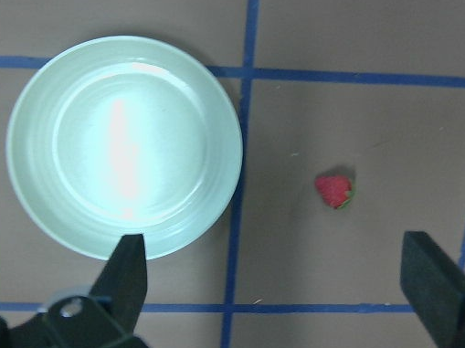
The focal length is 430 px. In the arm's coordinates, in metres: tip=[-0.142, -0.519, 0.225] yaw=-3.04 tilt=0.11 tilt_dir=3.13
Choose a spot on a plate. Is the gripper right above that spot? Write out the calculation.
Plate: pixel (123, 145)
Where the gripper would land: (232, 131)
Gap right in the picture ≈ -0.097 m
Gap up in the picture ≈ -0.013 m
Picture right, in the arm's axes = (cos(yaw), sin(yaw)) = (cos(-3.04), sin(-3.04)) = (-0.995, -0.101)
Picture up, in the arm's axes = (-sin(yaw), cos(yaw)) = (0.101, -0.995)
Move = gap right × picture right + gap up × picture up = -0.097 × (-0.995, -0.101) + (-0.013) × (0.101, -0.995) = (0.095, 0.023) m
New position = tip + move = (-0.142, -0.519) + (0.095, 0.023) = (-0.047, -0.496) m
Distance to move = √(0.095² + 0.023²) = 0.098 m
Lined up (within 0.02 m)? 0.098 ≥ 0.02, so no
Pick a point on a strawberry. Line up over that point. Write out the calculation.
Strawberry: pixel (335, 189)
Where the gripper would land: (232, 131)
Gap right in the picture ≈ 0.094 m
Gap up in the picture ≈ -0.058 m
Picture right, in the arm's axes = (cos(yaw), sin(yaw)) = (cos(-3.04), sin(-3.04)) = (-0.995, -0.101)
Picture up, in the arm's axes = (-sin(yaw), cos(yaw)) = (0.101, -0.995)
Move = gap right × picture right + gap up × picture up = 0.094 × (-0.995, -0.101) + (-0.058) × (0.101, -0.995) = (-0.099, 0.048) m
New position = tip + move = (-0.142, -0.519) + (-0.099, 0.048) = (-0.241, -0.471) m
Distance to move = √((-0.099)² + 0.048²) = 0.110 m
Lined up before the move (within 0.02 m)? 0.110 ≥ 0.02, so no
